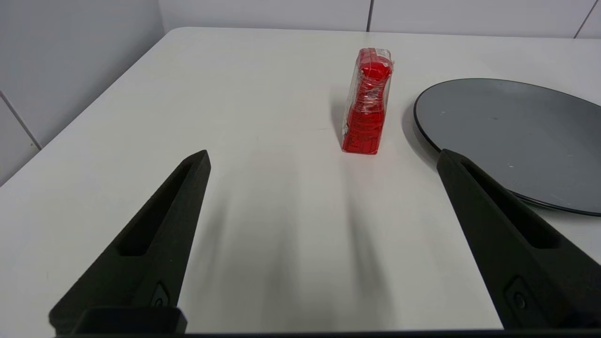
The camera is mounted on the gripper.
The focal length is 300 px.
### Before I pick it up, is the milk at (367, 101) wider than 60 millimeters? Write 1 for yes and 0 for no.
0

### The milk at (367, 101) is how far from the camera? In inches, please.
Approximately 10 inches

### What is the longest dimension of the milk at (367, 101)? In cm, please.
Approximately 10 centimeters

